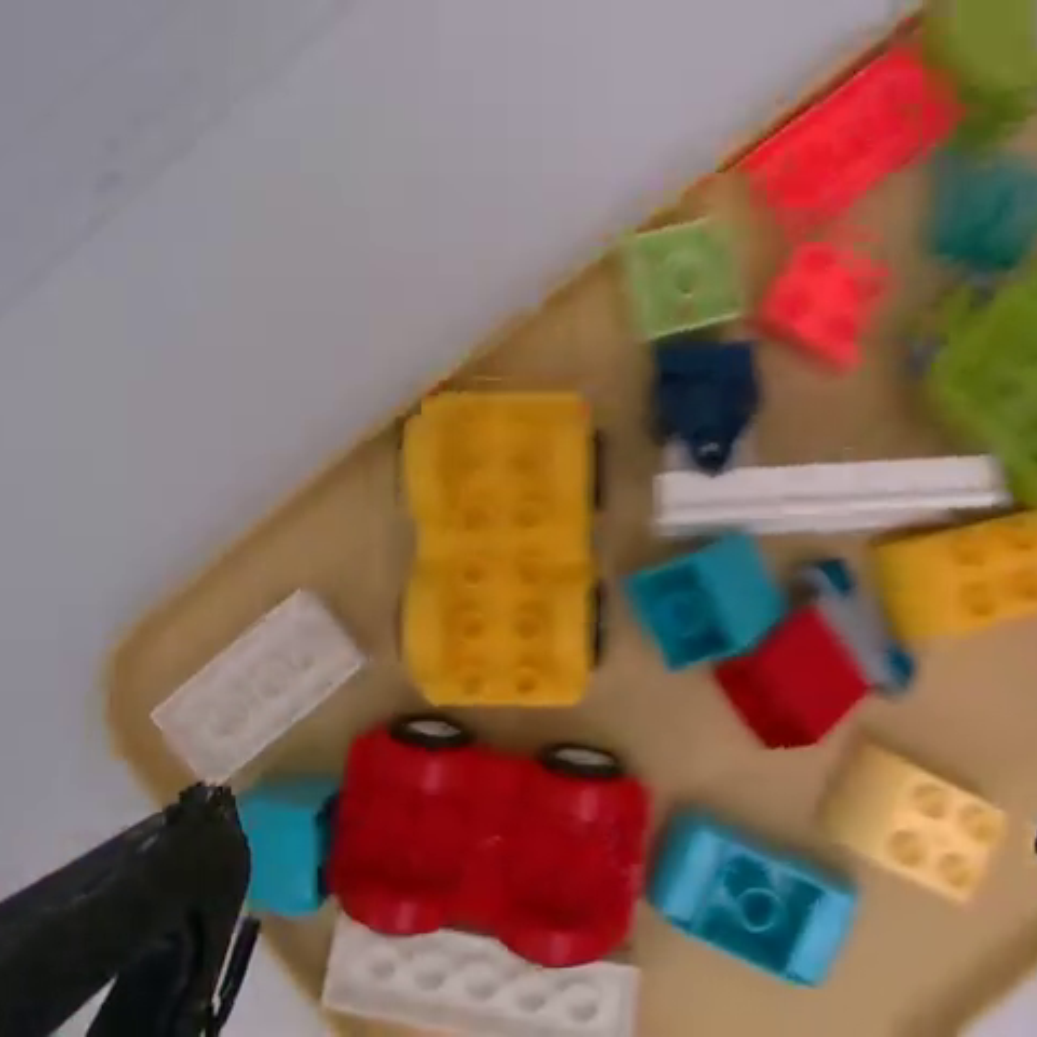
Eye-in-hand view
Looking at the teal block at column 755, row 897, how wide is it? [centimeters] Around 3.6 cm across.
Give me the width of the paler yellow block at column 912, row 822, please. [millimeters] 33 mm wide.
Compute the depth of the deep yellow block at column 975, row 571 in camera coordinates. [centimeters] Approximately 26.7 cm.
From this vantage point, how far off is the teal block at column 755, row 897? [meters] Maybe 0.264 m.
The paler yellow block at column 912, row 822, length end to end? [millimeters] 53 mm or so.
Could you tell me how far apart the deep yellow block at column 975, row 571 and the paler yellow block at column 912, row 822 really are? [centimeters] roughly 8.2 cm
